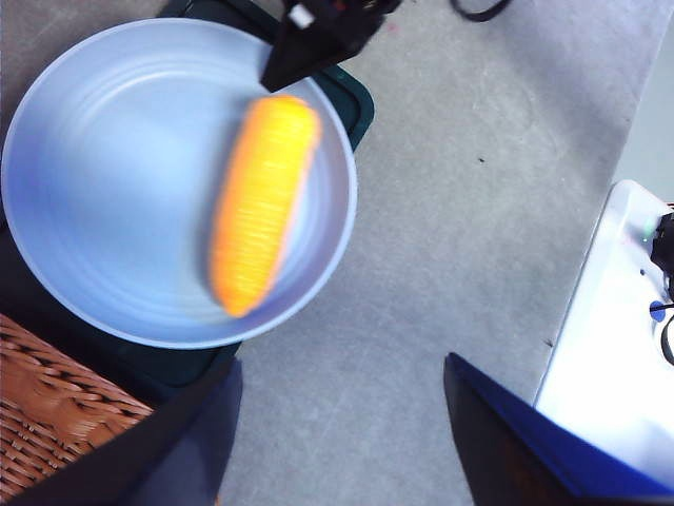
Along whichever side is longest, how long is the corn? A rough figure will do. Write numbers in words. Answer: fourteen centimetres
Find the true width of the corn. A rough figure will do. Write numbers in words. Answer: five centimetres
What's the distance between the corn seen at (260,199) and the plate seen at (96,178)? A rough figure will do. Write numbers in words. Answer: eleven centimetres
Distance of the plate from the lens? A rough figure will do. Write numbers in words. Answer: thirty-one centimetres
distance camera the corn
A rough figure will do. Write numbers in words. Answer: twenty-nine centimetres
